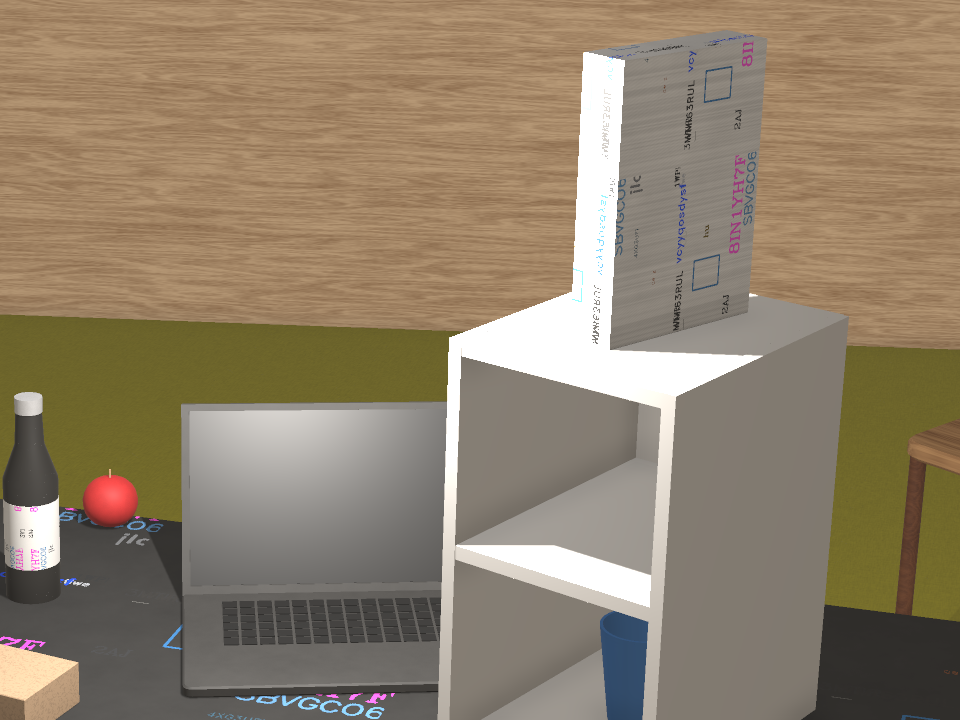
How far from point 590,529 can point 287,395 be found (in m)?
3.213

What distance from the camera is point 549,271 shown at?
19.441 ft

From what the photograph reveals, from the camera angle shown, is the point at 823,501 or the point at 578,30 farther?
the point at 578,30

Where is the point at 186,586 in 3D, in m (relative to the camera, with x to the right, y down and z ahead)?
(-0.324, 0.250, 2.632)

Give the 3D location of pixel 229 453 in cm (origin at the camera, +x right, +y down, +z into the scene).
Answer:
(-28.0, 10.5, 266.8)

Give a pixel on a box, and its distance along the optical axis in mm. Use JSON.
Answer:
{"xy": [666, 186], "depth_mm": 2180}

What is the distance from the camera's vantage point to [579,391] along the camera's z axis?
238.1 centimetres

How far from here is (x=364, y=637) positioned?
2537 millimetres

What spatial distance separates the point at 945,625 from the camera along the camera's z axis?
2.648 m

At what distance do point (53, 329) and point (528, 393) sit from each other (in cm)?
374.4

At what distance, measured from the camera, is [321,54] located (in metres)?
5.766

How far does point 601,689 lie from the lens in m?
2.435

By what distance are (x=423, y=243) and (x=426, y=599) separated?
3320 mm

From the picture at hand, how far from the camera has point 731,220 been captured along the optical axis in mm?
2257

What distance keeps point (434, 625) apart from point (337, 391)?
9.700 ft

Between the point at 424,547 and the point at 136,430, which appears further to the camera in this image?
the point at 136,430

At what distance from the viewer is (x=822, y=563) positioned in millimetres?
2379

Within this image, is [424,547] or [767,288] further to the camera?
[767,288]
